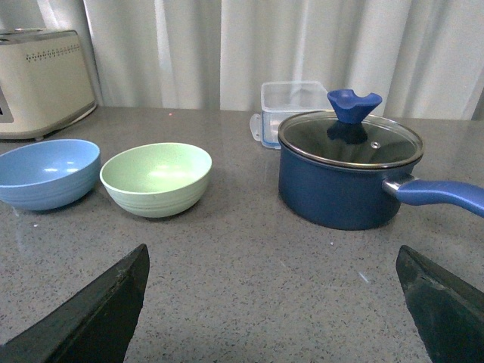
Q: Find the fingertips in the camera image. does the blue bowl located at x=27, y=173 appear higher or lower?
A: Higher.
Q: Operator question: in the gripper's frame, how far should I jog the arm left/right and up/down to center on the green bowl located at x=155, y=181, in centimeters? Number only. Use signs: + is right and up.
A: -13.1, -13.8
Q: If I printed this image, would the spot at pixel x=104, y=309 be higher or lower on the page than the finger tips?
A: Lower.
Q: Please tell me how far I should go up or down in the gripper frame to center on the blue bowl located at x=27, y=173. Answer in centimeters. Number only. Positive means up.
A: -12.6
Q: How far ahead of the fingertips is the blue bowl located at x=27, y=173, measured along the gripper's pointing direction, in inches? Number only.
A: 11.6
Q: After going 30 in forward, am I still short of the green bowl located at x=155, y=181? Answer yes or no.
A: No.
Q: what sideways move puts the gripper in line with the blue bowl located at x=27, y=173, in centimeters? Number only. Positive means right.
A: -31.0
